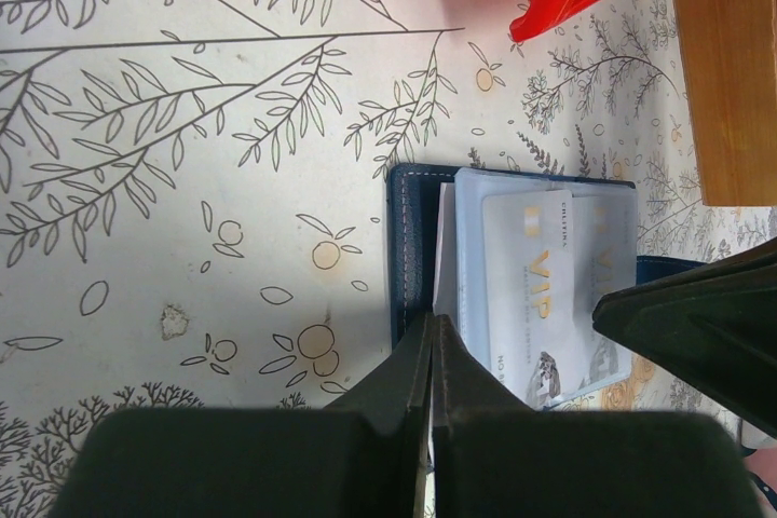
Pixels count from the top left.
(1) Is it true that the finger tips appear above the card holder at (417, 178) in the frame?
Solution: no
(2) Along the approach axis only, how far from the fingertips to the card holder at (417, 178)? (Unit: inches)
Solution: 1.3 in
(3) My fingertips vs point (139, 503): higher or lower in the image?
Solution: higher
